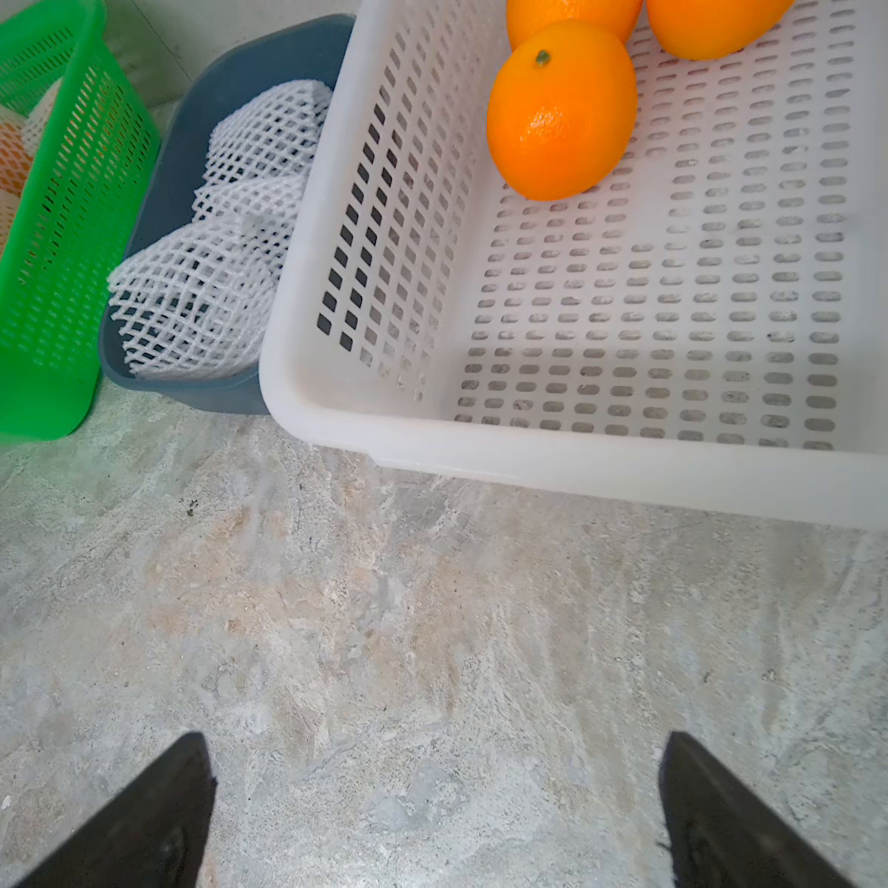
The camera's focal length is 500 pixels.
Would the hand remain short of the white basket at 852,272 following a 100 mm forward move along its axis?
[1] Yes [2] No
[1] Yes
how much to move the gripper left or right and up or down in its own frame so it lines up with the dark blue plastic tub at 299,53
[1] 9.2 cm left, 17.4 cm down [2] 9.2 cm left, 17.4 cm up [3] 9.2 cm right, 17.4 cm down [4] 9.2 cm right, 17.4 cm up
[2] 9.2 cm left, 17.4 cm up
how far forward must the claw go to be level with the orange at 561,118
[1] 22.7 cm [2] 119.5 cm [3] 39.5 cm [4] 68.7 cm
[1] 22.7 cm
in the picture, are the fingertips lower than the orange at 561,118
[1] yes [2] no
[1] yes
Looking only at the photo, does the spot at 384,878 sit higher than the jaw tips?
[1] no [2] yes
[1] no
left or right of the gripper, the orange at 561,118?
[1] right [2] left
[1] right
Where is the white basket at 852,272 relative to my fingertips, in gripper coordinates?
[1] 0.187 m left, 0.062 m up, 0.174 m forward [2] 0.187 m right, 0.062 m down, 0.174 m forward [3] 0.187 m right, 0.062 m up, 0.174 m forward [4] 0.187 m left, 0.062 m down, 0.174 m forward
[3] 0.187 m right, 0.062 m up, 0.174 m forward
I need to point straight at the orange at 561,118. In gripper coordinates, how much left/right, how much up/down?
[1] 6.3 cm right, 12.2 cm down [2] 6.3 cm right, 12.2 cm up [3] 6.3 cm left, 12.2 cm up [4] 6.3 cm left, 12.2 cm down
[2] 6.3 cm right, 12.2 cm up
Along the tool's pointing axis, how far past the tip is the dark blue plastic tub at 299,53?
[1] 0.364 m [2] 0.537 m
[1] 0.364 m
